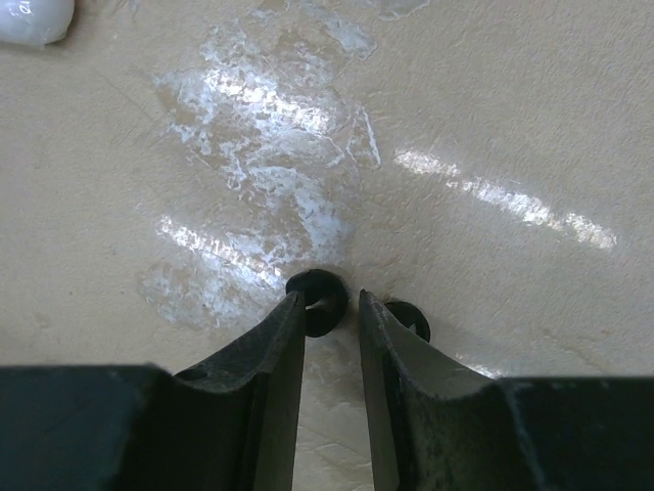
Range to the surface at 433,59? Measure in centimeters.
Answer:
15 cm or so.
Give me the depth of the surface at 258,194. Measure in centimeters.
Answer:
Its depth is about 16 cm.
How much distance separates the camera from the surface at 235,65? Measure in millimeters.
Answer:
I'd say 159 mm.
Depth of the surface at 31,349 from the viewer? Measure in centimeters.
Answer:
The depth is 19 cm.
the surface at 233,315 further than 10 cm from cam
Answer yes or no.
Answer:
yes
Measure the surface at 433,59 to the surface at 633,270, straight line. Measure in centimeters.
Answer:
I'd say 11 cm.
